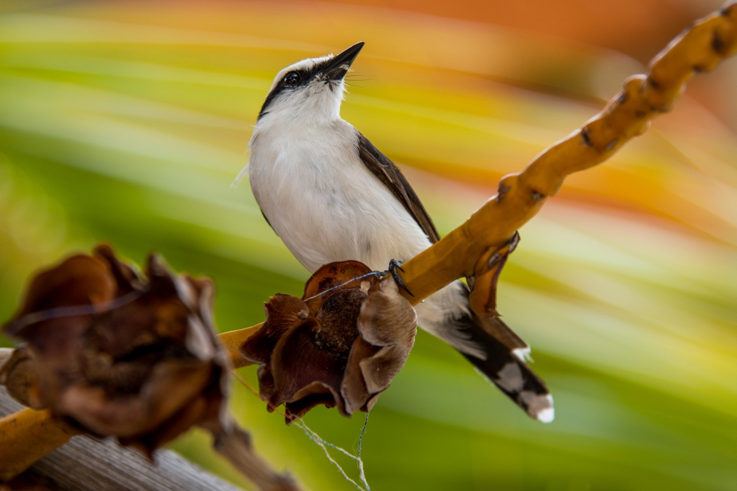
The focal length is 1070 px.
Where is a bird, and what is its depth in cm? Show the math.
Pixel: (365, 213)
Edge pixels: (265, 98), (542, 419)
Span in pixels = sqrt((542 - 265)^2 + (419 - 98)^2) = 424 px
Physical span ≈ 13.5 cm
Depth = focal length * physical span / span in pixels = 1070 * 13.5 / 424 = 34.1 cm
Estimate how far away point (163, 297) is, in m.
0.179
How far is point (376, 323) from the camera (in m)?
0.209
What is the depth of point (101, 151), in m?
0.323
